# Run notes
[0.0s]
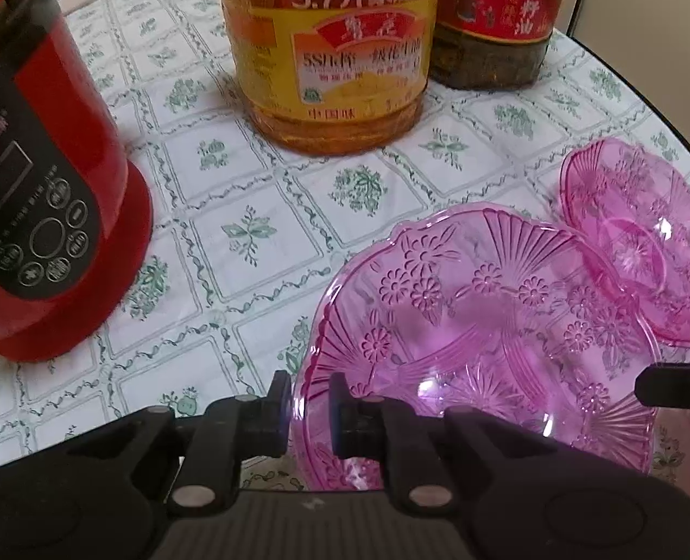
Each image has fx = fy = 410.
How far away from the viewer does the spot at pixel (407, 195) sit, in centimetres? 29.5 centimeters
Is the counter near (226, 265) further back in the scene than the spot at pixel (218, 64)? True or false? false
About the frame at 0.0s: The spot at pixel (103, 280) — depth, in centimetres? 23.8 centimeters
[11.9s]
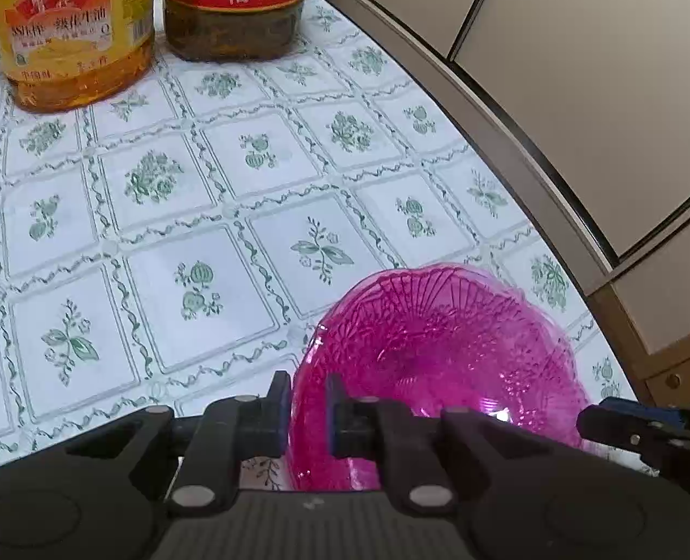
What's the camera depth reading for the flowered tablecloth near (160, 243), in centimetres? 24.1 centimeters
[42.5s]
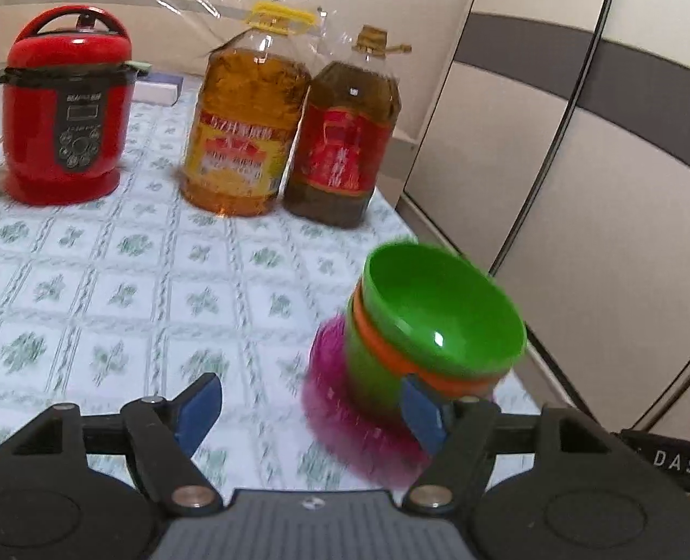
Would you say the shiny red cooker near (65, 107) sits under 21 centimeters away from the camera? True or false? false
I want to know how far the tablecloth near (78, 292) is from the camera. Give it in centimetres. 36.1 centimeters
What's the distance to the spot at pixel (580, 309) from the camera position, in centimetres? 121.7 centimeters
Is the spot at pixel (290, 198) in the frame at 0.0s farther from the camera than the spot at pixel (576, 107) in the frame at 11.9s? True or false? false
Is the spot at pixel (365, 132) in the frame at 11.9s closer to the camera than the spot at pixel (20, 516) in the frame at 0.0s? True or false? false
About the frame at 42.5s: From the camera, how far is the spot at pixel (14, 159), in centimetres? 41.4 centimeters
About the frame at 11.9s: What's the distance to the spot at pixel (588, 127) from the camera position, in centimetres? 93.7 centimeters
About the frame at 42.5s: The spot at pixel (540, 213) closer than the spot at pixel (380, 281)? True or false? false
